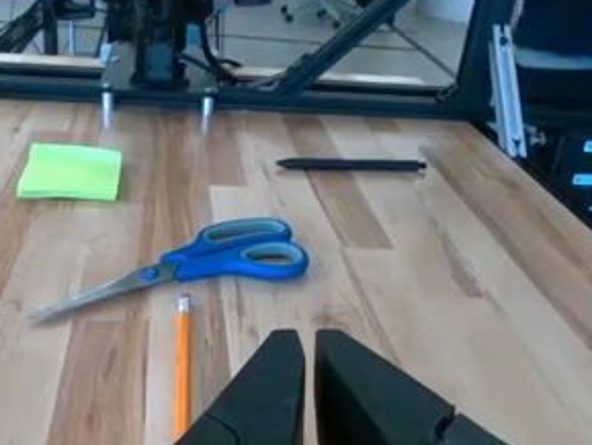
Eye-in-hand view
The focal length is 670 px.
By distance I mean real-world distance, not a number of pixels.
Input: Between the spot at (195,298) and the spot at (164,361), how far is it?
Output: They're about 6 cm apart.
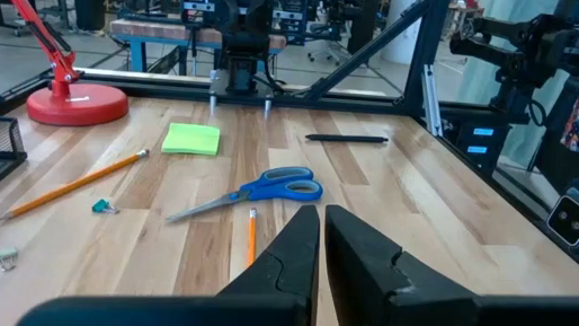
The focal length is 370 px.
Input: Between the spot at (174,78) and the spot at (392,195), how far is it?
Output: They're about 54 cm apart.
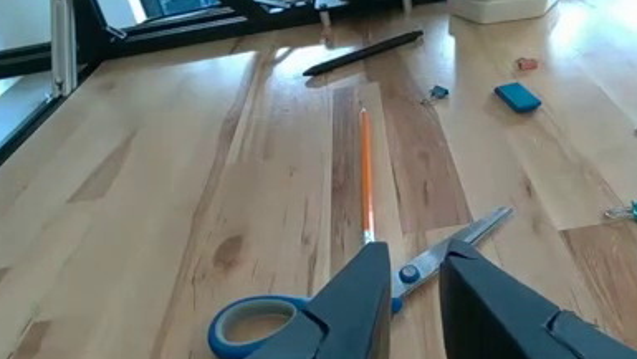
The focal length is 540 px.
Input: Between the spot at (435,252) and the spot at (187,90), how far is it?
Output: They're about 41 cm apart.
